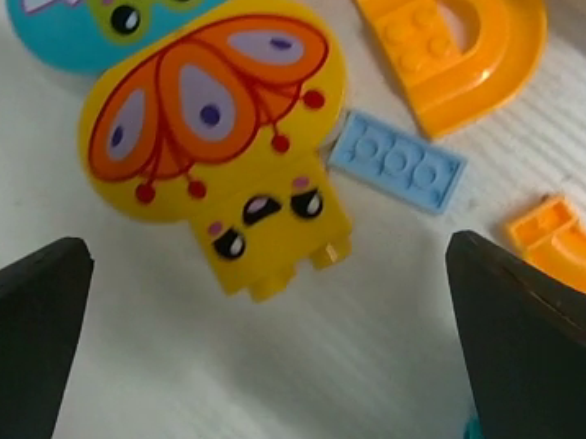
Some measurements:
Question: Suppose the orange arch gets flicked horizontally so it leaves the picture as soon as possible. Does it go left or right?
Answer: Right.

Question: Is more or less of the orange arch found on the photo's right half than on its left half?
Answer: More.

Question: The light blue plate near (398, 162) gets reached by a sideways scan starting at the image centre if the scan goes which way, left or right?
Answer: Right.

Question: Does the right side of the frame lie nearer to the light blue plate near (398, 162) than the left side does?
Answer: Yes.

